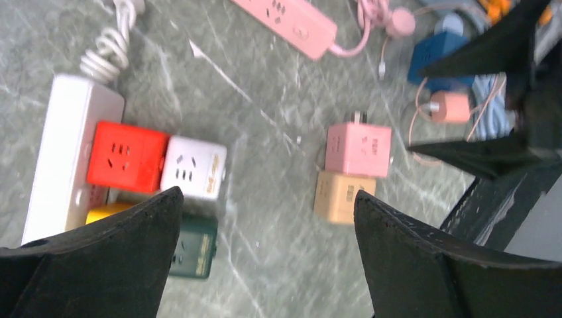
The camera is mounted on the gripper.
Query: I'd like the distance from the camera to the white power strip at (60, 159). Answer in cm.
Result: 23.5 cm
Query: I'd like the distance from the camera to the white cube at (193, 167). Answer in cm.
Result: 28.3 cm
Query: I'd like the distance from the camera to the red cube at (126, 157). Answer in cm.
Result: 26.1 cm
